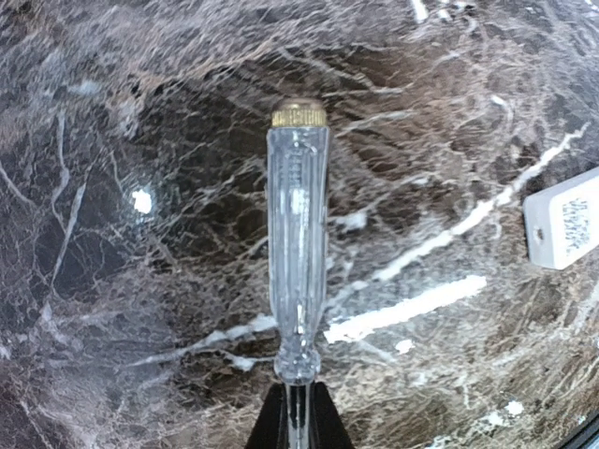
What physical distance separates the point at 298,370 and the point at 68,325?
102mm

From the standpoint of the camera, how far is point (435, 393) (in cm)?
13.1

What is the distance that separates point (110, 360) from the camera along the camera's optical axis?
0.371ft

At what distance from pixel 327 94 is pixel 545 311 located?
163 mm

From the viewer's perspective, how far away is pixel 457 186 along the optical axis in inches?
4.88

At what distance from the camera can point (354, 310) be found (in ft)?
0.402

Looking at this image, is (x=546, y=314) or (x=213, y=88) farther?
(x=546, y=314)

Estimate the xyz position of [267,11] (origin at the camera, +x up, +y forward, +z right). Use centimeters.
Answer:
(8.7, 11.0, -1.0)

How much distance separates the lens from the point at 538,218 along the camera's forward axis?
0.118 meters

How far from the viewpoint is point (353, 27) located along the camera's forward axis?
114 millimetres

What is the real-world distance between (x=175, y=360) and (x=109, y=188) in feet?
0.239

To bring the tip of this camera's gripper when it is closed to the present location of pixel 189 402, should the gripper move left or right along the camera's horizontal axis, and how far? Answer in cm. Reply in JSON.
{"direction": "left", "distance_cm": 4.6}

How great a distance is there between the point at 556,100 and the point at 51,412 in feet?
1.041

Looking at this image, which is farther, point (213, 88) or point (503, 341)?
point (503, 341)

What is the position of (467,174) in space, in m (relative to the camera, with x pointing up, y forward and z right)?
(0.022, 0.124, 0.076)

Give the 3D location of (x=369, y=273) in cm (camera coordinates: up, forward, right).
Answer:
(-1.9, 12.2, 3.0)

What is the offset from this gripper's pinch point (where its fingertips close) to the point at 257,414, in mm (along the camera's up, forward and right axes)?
(-27, 29, -17)

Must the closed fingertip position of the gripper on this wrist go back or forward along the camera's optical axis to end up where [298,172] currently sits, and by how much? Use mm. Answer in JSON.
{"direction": "back", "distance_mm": 20}

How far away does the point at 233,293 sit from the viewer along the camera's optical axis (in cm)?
11.7

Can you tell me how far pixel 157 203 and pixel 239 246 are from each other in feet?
0.113

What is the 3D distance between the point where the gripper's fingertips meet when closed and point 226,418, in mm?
51

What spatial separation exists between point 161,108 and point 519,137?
16.2 centimetres

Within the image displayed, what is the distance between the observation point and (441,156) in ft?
0.401

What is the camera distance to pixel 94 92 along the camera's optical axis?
105 mm
